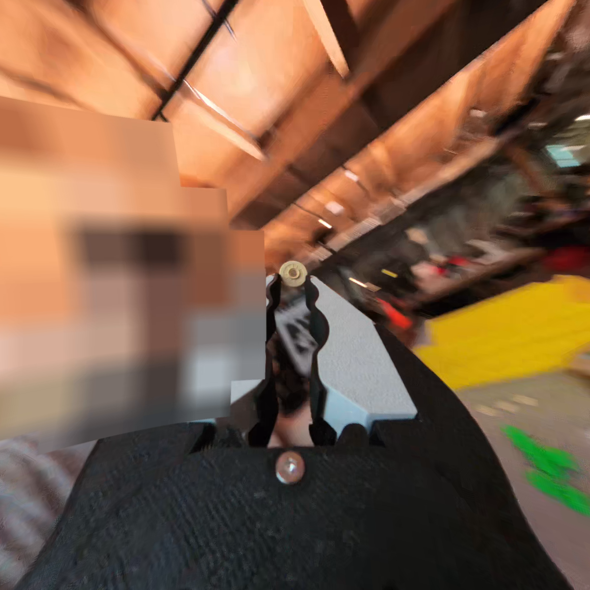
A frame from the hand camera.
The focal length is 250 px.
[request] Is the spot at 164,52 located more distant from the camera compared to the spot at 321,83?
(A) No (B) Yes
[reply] (A)
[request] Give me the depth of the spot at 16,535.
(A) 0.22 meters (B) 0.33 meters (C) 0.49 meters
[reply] (A)
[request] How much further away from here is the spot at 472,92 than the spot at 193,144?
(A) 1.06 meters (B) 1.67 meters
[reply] (B)
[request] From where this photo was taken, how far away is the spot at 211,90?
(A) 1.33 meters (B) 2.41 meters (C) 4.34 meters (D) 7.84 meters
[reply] (B)
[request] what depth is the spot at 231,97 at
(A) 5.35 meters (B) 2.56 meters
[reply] (B)
